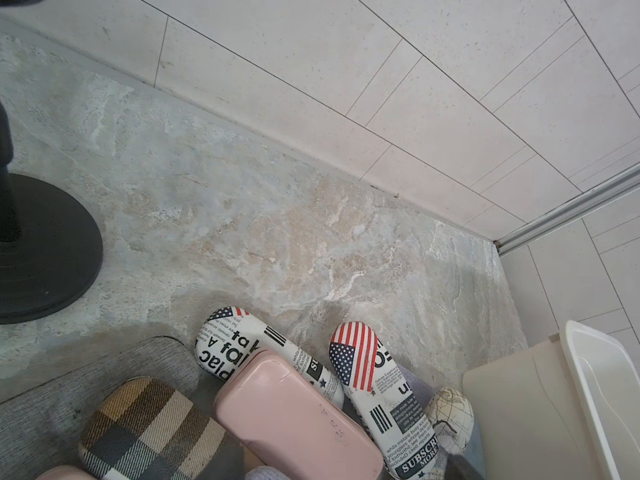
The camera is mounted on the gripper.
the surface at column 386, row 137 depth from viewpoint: 20.3 in.
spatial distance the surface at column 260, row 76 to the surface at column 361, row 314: 12.3 in.
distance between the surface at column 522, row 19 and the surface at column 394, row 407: 17.3 in.
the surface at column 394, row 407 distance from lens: 12.4 in.
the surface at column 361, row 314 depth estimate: 16.6 in.
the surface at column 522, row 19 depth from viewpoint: 15.2 in.
